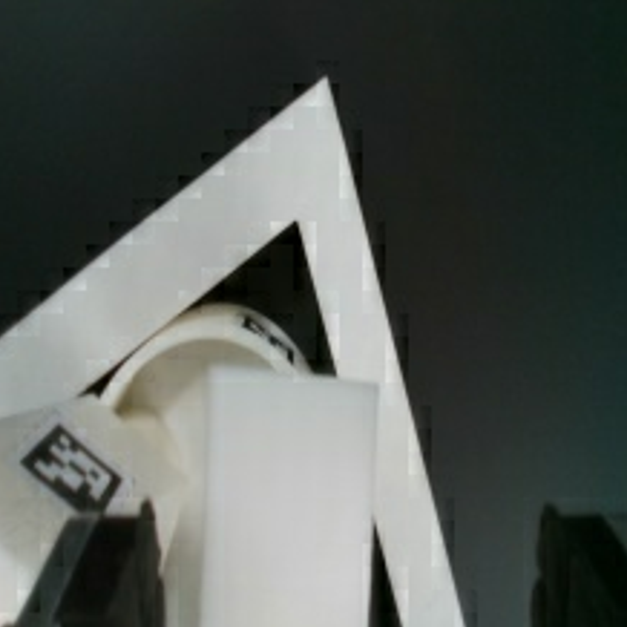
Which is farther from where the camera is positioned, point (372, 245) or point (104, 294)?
point (372, 245)

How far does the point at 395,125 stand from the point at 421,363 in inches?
2.17

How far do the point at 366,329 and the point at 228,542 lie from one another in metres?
0.073

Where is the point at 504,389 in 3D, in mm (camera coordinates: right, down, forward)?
(79, 18, 187)

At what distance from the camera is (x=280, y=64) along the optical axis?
0.176 m

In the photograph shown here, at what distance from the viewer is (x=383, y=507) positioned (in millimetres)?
157

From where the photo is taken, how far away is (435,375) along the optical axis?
186 millimetres

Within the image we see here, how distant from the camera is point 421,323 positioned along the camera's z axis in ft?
0.604

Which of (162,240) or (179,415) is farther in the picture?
(179,415)

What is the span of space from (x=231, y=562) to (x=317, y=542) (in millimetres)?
18

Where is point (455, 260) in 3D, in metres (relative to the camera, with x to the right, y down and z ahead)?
(0.058, -0.012, 0.183)

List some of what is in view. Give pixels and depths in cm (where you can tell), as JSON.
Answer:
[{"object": "round seat", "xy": [191, 352]}, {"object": "leg", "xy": [283, 510], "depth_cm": 9.3}]

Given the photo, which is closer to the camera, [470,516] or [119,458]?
[119,458]

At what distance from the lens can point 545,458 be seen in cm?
18.9

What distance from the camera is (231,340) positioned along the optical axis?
0.495 feet

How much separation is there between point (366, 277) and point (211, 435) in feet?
0.242

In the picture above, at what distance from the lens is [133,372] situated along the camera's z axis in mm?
150

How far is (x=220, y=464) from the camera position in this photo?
9.2 cm
